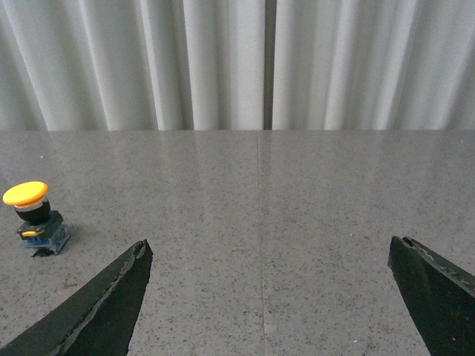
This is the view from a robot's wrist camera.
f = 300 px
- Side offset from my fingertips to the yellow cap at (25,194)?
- Left: 8.5 inches.
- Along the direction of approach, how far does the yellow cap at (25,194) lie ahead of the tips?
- About 6.5 inches.
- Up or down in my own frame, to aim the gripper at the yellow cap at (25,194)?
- Down.
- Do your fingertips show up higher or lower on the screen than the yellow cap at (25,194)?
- Lower.
